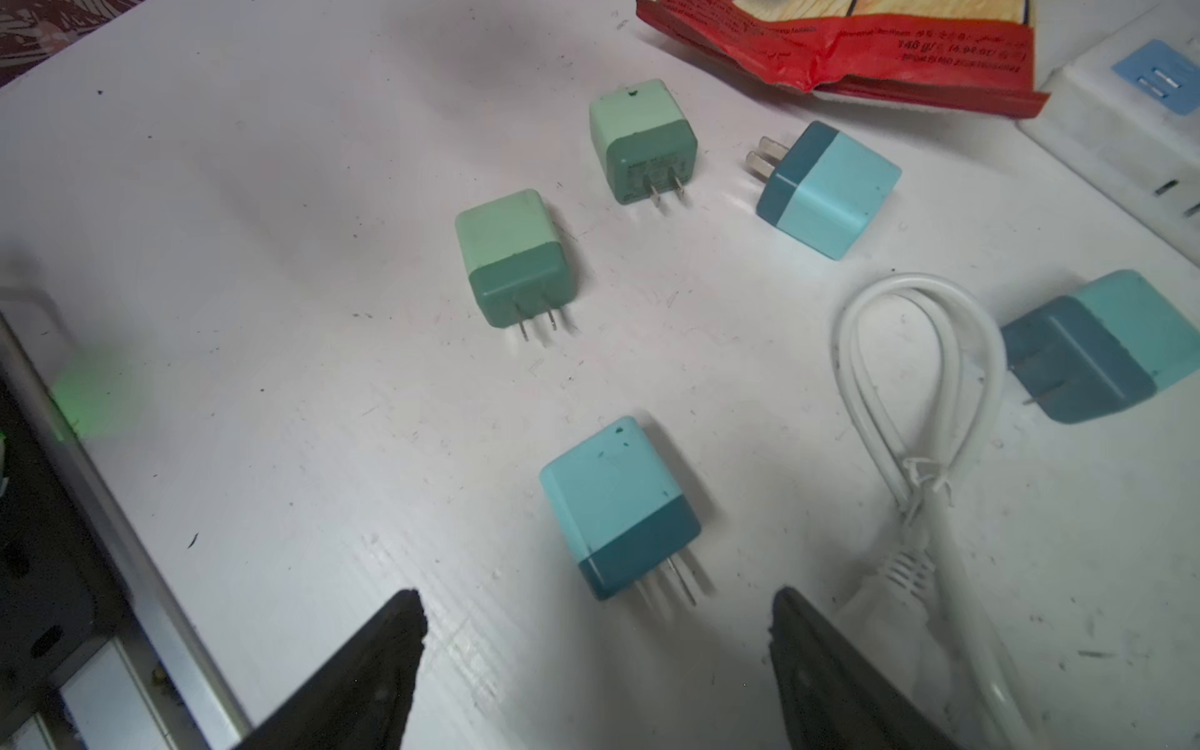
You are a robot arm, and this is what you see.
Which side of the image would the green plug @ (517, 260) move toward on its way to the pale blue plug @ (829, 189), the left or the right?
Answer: Right.
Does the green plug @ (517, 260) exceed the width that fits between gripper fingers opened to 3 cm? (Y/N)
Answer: Y.
